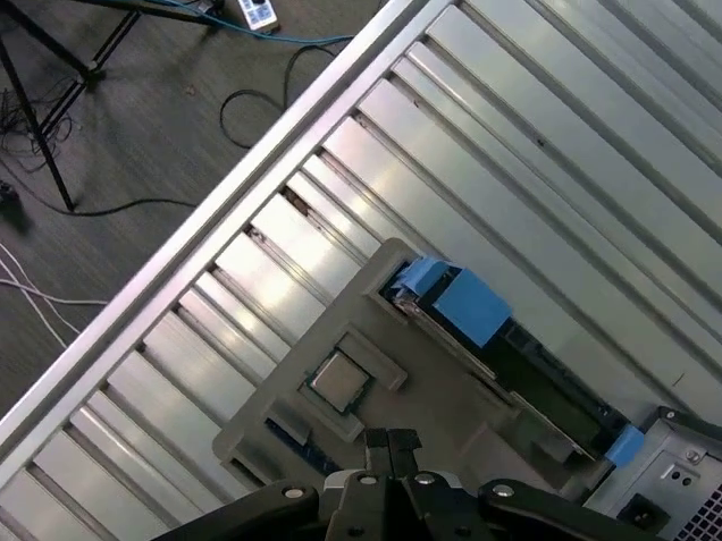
How far back from the lens is the ribbed metal table at (510, 135)?
A. 0.19 m
B. 0.10 m
C. 0.35 m
D. 0.65 m
C
Would you say the point at (544, 222) or the disk at (532, 368) is farther from the camera?
A. the point at (544, 222)
B. the disk at (532, 368)
A
At what distance from the camera does the open computer case at (680, 487) appear?
A. 0.20 m
B. 0.14 m
C. 0.29 m
D. 0.10 m
C
Compared to the point at (276, 508), how much farther from the lens is the chip at (339, 381)?
A. 0.05 m
B. 0.22 m
C. 0.08 m
D. 0.14 m
B
